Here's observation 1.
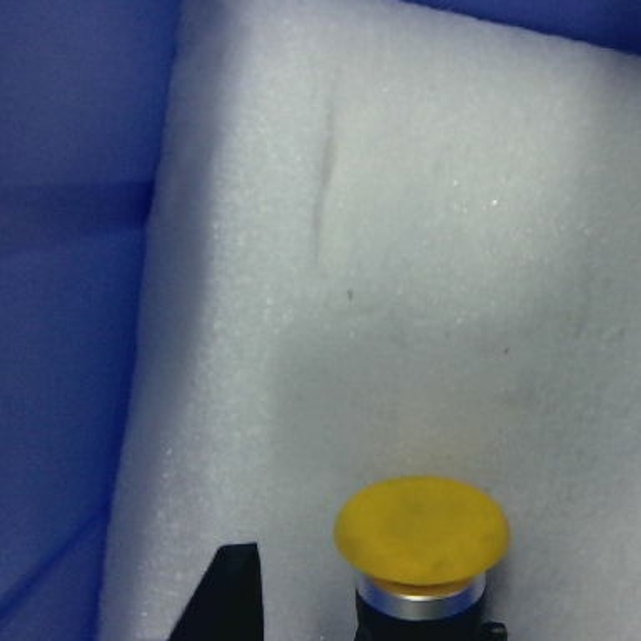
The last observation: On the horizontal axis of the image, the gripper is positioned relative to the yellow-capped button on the right.
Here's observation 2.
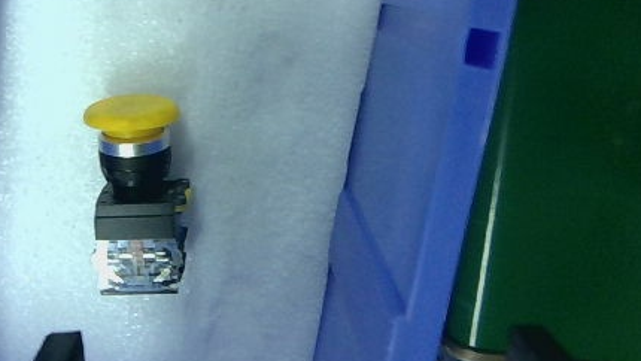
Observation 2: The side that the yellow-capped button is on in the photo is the left.
